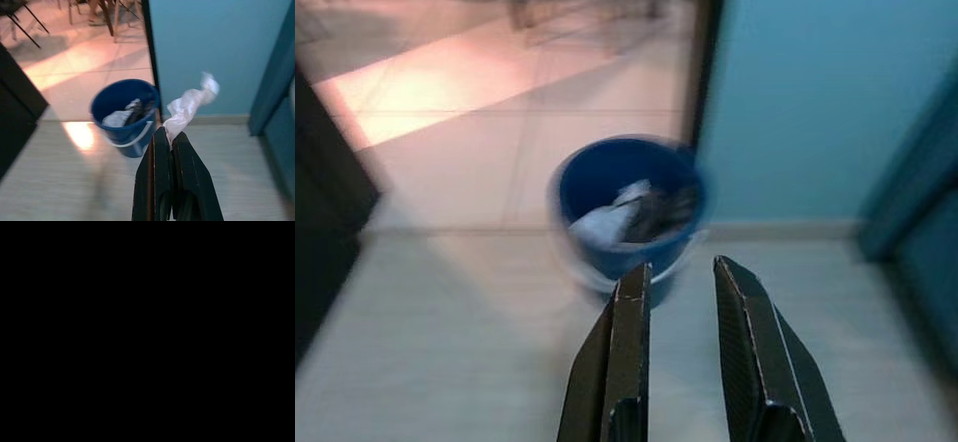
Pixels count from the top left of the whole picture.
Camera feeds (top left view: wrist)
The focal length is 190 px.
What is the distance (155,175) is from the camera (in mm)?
67

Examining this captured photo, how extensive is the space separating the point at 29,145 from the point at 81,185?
0.425m

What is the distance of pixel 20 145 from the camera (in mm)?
1004

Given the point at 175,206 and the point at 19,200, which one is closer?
the point at 175,206

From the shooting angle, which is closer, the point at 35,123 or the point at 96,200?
the point at 96,200

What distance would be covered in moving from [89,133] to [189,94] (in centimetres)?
99.1

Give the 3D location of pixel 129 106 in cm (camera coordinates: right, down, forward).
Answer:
(-8.6, -0.9, 87.8)

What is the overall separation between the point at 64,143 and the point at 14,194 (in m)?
0.303

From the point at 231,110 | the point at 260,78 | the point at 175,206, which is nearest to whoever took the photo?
the point at 175,206

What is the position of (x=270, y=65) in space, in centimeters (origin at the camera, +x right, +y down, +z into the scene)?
(42.7, -14.9, 64.8)

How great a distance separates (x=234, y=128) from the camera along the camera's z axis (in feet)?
2.981

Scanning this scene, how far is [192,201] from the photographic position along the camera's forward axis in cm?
6.4

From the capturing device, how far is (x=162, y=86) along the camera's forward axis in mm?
812

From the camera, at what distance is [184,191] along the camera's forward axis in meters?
0.066

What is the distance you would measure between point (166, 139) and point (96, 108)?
754mm

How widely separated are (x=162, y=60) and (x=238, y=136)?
1.690 ft

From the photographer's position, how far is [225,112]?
2.903 feet

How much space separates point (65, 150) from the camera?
3.185ft

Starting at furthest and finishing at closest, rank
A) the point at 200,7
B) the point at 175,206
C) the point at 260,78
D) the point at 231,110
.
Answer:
the point at 231,110 → the point at 260,78 → the point at 200,7 → the point at 175,206

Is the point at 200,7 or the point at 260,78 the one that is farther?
the point at 260,78

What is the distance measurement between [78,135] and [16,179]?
1.130 ft

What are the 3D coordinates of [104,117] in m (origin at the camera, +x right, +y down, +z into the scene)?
(-0.196, 0.044, 0.861)

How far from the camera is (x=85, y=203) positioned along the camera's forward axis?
2.609ft
